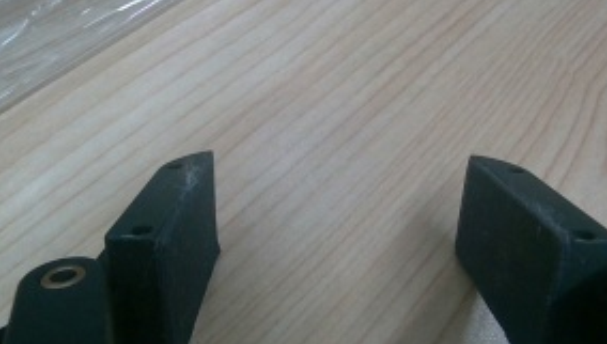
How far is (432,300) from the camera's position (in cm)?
10.3

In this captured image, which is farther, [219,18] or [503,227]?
[219,18]

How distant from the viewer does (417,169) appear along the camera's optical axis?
0.389 feet

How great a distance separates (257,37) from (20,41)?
7.1 centimetres

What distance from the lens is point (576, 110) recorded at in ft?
0.422

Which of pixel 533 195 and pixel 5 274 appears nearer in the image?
pixel 533 195

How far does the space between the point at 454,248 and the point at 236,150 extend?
0.059m

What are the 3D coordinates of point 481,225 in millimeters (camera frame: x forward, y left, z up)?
(86, -33, -10)

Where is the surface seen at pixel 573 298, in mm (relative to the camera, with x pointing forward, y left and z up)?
(66, -38, -18)

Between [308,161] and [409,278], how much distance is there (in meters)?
0.038

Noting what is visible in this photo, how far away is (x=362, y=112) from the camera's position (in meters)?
0.127

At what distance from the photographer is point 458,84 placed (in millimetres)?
132

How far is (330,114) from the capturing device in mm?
126

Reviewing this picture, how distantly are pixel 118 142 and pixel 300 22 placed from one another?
0.065m

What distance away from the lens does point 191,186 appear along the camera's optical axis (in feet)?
0.260

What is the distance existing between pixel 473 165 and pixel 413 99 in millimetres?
46

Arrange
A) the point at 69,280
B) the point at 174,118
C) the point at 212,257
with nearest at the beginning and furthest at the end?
the point at 69,280 → the point at 212,257 → the point at 174,118

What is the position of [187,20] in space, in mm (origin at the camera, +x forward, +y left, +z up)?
(142, 36, 47)

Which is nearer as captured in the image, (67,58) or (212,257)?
(212,257)

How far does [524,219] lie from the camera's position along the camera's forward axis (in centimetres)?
7.3

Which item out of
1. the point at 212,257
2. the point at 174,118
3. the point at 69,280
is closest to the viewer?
the point at 69,280

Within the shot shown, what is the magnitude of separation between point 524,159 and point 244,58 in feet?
0.267

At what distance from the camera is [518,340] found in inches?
2.92
